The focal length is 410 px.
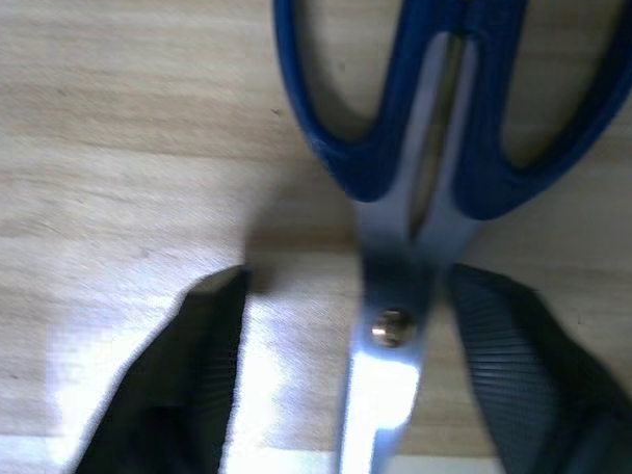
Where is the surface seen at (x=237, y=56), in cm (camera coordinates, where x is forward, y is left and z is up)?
(9.8, 1.9, 4.3)

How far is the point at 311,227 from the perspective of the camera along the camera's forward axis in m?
0.102

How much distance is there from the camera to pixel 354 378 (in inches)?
4.03

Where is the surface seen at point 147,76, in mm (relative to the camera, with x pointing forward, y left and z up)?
(97, 40, 39)

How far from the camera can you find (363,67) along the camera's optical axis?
0.093m

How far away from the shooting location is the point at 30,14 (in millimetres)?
95

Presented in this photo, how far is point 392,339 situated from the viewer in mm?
100

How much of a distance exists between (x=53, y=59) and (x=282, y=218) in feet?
0.219

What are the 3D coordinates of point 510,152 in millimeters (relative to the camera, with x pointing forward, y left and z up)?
(96, -46, 20)

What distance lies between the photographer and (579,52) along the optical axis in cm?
9.3

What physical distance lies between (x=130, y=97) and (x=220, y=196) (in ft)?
0.105

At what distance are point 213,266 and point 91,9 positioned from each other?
6.7cm

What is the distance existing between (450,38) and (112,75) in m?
0.078

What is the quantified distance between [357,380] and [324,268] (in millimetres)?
29

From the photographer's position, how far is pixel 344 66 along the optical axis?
93 millimetres

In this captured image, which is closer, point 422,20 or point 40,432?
point 422,20

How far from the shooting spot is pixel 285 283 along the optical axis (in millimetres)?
106

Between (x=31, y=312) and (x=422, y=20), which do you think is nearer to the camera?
(x=422, y=20)

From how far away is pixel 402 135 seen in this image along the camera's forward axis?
91 mm

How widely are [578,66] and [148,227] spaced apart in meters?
0.110

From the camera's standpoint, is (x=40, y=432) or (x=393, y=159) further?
(x=40, y=432)
